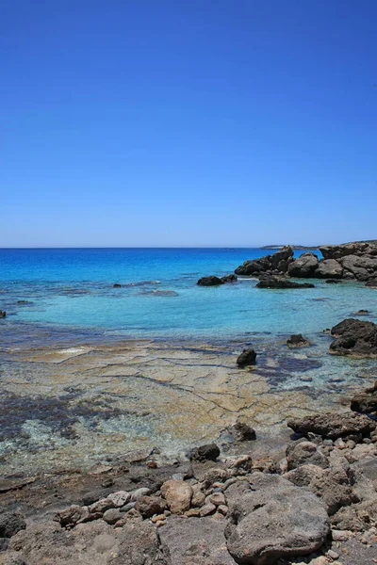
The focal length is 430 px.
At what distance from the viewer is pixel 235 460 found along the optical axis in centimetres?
668

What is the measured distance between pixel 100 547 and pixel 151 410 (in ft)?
15.6

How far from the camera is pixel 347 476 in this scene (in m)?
5.52

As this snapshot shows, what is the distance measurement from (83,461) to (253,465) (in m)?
2.78

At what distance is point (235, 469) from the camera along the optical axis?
639 cm

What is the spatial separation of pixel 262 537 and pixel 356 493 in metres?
1.82

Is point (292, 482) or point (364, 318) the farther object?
point (364, 318)

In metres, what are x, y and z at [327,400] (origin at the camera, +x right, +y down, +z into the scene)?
(3.20, 2.73, 9.83)

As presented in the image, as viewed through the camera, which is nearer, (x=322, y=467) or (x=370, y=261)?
(x=322, y=467)

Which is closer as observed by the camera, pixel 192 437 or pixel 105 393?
pixel 192 437

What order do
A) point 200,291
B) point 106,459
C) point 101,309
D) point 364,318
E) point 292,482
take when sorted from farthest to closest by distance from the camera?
point 200,291, point 101,309, point 364,318, point 106,459, point 292,482

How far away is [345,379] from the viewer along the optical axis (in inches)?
452

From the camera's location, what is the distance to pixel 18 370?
12281 millimetres

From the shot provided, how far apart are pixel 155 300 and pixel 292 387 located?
20.0 metres

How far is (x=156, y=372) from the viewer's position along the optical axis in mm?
12102

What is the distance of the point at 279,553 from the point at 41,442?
5.21 metres

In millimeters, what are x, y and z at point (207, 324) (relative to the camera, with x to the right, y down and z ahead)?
(923, 2003, 20375)

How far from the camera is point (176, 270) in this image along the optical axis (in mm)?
70500

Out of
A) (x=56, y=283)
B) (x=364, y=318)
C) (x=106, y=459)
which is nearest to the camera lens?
(x=106, y=459)

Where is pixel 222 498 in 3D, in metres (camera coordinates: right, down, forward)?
(0.43, 2.73, 5.38)

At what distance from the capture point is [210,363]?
13086 mm

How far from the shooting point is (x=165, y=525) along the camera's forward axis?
464 cm

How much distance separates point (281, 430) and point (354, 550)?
164 inches
